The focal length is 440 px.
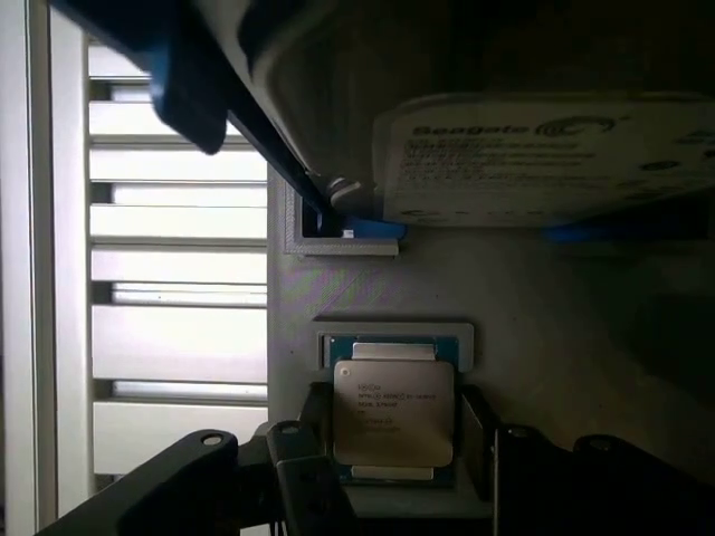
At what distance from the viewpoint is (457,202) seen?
0.102m

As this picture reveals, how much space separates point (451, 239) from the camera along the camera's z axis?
162 mm

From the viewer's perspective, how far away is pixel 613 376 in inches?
6.32

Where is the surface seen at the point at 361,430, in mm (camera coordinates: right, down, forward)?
(2, 54, 152)

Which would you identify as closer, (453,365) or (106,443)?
(453,365)

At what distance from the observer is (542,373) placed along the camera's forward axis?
16.2 centimetres

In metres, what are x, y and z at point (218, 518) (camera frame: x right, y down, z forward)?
(-0.030, 0.054, 0.096)

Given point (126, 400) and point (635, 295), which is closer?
point (635, 295)

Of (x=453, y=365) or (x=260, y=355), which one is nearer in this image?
(x=453, y=365)

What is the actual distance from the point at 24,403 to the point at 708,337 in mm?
266

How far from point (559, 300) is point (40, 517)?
0.226 m

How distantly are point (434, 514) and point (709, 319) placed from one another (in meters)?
0.123

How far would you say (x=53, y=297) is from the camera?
18.0 centimetres

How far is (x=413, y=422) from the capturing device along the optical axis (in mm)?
151

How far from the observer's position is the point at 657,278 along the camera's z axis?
0.519ft

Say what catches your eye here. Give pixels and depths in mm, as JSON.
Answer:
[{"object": "cpu", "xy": [392, 410], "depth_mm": 151}]

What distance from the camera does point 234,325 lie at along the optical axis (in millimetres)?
174

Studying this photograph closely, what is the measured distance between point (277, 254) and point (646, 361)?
14.2 cm
